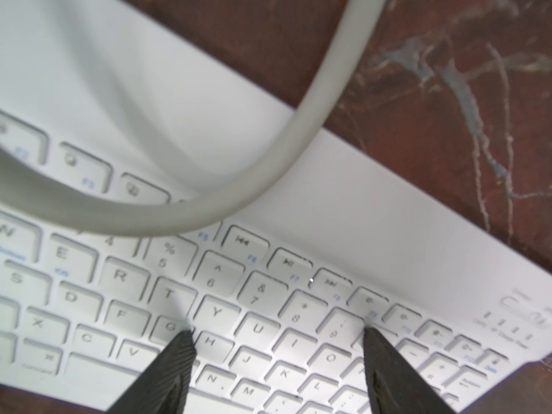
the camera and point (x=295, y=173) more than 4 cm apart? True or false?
True.

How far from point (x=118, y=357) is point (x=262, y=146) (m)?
0.100 m.

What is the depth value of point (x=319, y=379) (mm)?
105 mm.

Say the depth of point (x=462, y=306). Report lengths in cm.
9.0 cm.

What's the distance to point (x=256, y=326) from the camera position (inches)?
3.6 in.

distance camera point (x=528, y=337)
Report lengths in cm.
9.7 cm.

